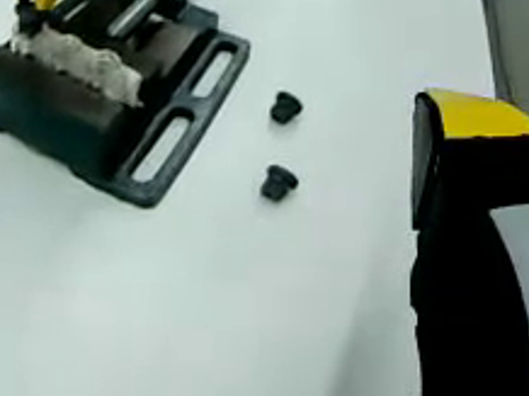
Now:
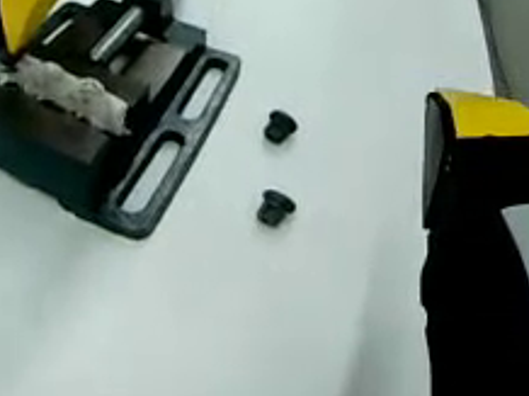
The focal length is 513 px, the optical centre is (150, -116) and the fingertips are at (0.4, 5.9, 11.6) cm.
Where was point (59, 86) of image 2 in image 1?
[77, 57]
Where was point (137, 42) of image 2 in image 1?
[151, 23]
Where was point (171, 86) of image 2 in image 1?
[182, 65]
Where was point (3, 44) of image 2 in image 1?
[30, 1]
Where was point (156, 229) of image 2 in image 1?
[163, 199]
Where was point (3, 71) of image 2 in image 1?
[24, 43]
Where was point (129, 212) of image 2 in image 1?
[139, 181]
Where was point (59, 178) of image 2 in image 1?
[72, 146]
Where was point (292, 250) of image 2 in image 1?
[294, 225]
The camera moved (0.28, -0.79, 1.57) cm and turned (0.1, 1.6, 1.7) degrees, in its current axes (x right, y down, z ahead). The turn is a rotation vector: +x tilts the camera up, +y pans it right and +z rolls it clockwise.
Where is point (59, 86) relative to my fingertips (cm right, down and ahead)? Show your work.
Same point in image 1: (77, 57)
Lens distortion: too large to triangulate
Depth ≈ 23.4 cm
Right of the camera ≈ -4.4 cm
Down from the camera ≈ 9.8 cm
From the fingertips = (right, down, depth) - fingertips = (-4.4, 9.8, 23.4) - (0.4, 5.9, 11.6) = (-4.8, 3.9, 11.8) cm
Between the fingers? no
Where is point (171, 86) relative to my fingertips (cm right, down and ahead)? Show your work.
Same point in image 1: (182, 65)
Lens distortion: too large to triangulate
Depth ≈ 28.1 cm
Right of the camera ≈ 1.2 cm
Down from the camera ≈ 11.7 cm
From the fingertips = (right, down, depth) - fingertips = (1.2, 11.7, 28.1) - (0.4, 5.9, 11.6) = (0.8, 5.8, 16.5) cm
Between the fingers? no
